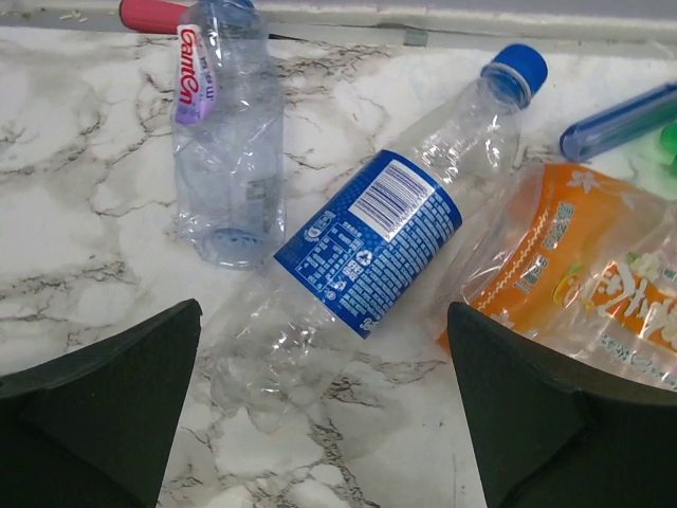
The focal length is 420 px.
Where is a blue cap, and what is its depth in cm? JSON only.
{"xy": [518, 58], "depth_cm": 21.4}
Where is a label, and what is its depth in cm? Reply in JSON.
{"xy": [374, 237], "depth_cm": 18.8}
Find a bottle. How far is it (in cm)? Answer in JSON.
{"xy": [288, 336], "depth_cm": 22.3}
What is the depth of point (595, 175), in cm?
17.3
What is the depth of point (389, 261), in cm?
18.9
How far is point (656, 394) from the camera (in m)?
0.068
